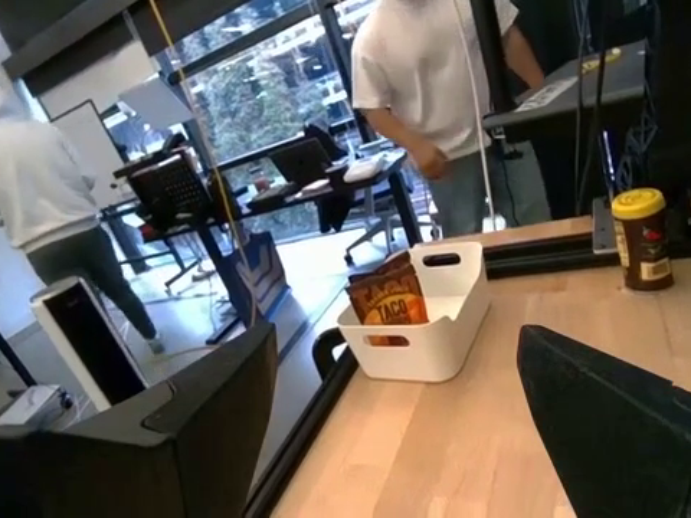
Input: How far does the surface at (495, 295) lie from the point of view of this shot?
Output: Roughly 25.0 inches
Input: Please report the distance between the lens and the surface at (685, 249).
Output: Roughly 21.9 inches
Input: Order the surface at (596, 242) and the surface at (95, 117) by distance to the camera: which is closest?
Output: The surface at (596, 242)
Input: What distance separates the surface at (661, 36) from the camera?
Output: Roughly 17.5 inches
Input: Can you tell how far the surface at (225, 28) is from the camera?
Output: Roughly 134.3 inches
